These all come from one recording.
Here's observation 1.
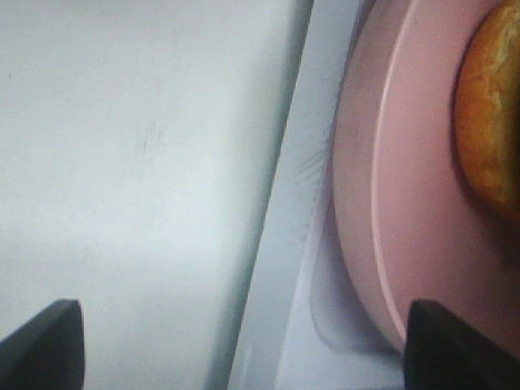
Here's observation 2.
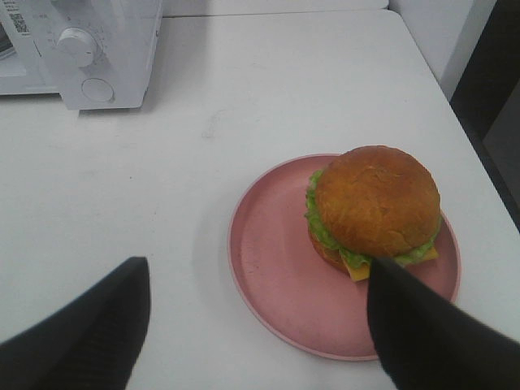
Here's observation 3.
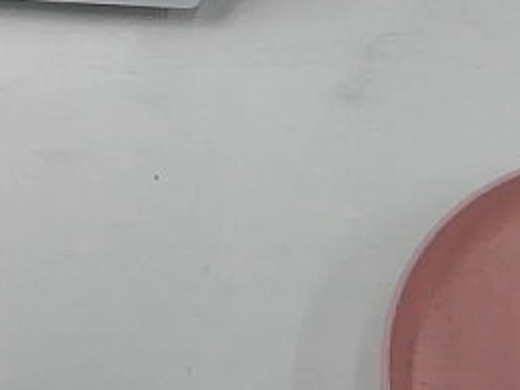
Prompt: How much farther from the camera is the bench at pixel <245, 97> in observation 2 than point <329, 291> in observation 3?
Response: 119 mm

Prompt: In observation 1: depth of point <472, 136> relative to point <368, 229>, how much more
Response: 63 mm

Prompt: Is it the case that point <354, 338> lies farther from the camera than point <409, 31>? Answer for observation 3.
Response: No

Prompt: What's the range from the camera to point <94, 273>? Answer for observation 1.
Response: 217 mm

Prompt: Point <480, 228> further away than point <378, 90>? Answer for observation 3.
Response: No

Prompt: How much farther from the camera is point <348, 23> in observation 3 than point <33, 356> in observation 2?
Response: 471 mm

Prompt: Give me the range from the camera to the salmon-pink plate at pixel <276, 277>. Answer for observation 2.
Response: 370 mm

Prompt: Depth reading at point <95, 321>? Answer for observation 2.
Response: 81 mm

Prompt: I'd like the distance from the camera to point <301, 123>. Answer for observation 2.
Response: 508 mm

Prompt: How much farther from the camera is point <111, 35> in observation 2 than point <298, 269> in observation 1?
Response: 222 mm

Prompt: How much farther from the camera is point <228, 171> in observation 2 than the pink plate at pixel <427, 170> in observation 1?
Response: 208 mm

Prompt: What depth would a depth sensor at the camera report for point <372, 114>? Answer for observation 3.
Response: 492 mm

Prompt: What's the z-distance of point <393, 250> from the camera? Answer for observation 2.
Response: 311 mm

